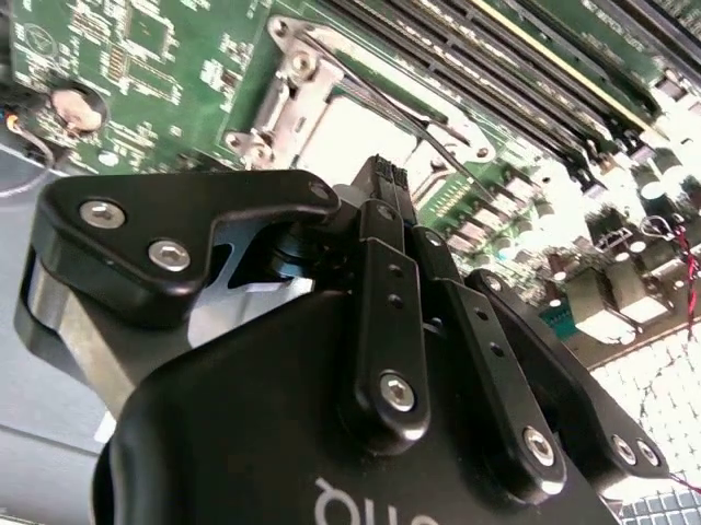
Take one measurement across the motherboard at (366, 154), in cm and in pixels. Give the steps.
Physical size ≈ 28.7 cm
Edge pixels: (66, 154), (692, 154)
Size in the image = 692 - 66 = 626 px
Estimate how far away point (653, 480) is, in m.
0.086
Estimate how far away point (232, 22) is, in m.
0.161
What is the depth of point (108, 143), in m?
0.211
